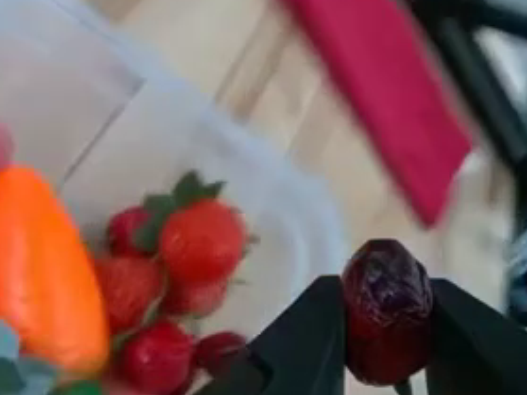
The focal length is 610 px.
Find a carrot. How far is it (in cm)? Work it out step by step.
Pixel: (33, 286)
Opposite edges: (3, 170), (51, 361)
Apparent size = √((51 − 3)² + (361 − 170)²) = 197 px
Actual size ≈ 6.4 cm
Distance = focal length × actual size ÷ apparent size = 610 × 6.4 ÷ 197 = 19.8 cm
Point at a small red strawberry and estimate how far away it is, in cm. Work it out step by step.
Pixel: (129, 274)
Opposite edges: (125, 256), (142, 321)
Apparent size = √((142 − 125)² + (321 − 256)²) = 67 px
Actual size ≈ 2.5 cm
Distance = focal length × actual size ÷ apparent size = 610 × 2.5 ÷ 67 = 22.8 cm
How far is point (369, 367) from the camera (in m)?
0.101
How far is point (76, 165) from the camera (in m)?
0.246
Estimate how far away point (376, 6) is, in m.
0.458
